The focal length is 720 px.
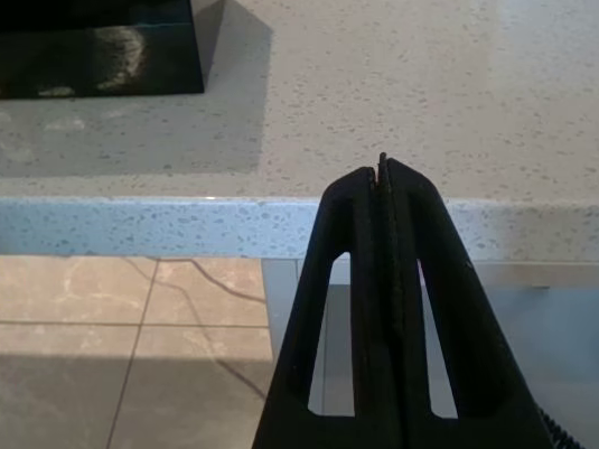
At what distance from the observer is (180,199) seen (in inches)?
13.07

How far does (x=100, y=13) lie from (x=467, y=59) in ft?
0.655

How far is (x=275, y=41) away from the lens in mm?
429

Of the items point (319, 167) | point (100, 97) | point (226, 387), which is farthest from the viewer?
point (226, 387)

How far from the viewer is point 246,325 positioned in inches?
54.98

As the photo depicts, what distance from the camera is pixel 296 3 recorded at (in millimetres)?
459

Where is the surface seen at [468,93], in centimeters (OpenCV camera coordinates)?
(9.0, -7.0, 38.1)

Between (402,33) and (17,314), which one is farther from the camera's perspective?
(17,314)

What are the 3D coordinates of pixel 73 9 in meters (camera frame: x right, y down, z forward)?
(-0.114, -0.108, 0.363)

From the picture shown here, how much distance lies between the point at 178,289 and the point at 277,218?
1161 mm

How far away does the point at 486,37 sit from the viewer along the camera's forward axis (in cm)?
41.9

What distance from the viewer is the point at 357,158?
1.137 feet

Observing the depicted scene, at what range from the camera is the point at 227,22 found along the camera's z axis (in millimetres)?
448

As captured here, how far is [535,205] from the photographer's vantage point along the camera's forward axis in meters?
0.317

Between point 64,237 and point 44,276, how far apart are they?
123.9 centimetres

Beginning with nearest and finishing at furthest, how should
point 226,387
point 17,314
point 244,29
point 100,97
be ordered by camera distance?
point 100,97, point 244,29, point 226,387, point 17,314

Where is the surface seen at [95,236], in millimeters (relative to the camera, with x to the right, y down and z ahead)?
(-97, 6, 345)

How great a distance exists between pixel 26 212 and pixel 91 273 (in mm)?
1207

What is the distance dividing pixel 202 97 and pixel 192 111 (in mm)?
13

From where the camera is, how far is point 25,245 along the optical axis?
0.351 metres

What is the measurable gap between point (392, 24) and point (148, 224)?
202 mm

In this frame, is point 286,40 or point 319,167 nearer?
point 319,167
